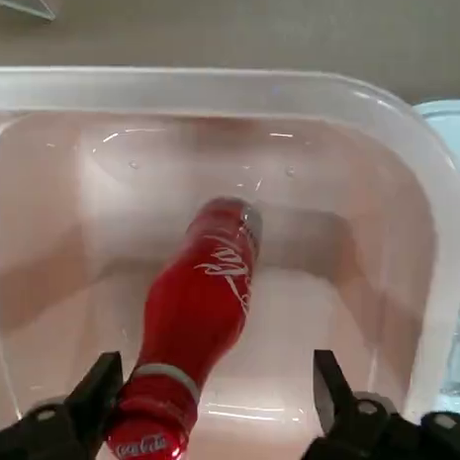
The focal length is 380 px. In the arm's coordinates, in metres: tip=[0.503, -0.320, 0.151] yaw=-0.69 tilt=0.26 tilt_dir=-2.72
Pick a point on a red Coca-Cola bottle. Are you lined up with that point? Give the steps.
Red Coca-Cola bottle: pixel (197, 304)
Spot straight below the gripper: (220, 358)
Error right in the image ≈ -0.013 m
Error up in the image ≈ 0.015 m
Image right, in the arm's axes = (cos(yaw), sin(yaw)) = (cos(-0.69), sin(-0.69)) = (0.771, -0.637)
Image up, in the arm's axes = (-sin(yaw), cos(yaw)) = (0.637, 0.771)
Move = error right · image right + error up · image up = -0.013 · (0.771, -0.637) + 0.015 · (0.637, 0.771) = (0.000, 0.020) m
Target = tip + move = (0.503, -0.320) + (0.000, 0.020) = (0.503, -0.300) m
Distance to move = √(0.000² + 0.020²) = 0.02000 m
Lined up (within 0.02 m)? 0.02000 ≥ 0.02, so no
